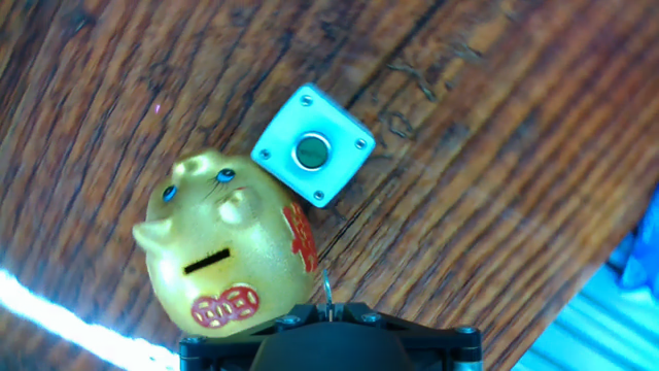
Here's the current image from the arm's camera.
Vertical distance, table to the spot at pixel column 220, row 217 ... 114 mm
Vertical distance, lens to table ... 428 mm
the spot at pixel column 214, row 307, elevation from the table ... 126 mm
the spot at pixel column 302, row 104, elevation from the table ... 74 mm
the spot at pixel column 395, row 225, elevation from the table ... 0 mm
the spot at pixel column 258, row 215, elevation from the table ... 105 mm
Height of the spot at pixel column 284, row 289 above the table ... 109 mm
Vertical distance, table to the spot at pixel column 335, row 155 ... 76 mm
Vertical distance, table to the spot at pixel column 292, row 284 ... 104 mm
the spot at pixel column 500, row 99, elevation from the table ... 0 mm
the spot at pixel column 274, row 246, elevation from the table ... 107 mm
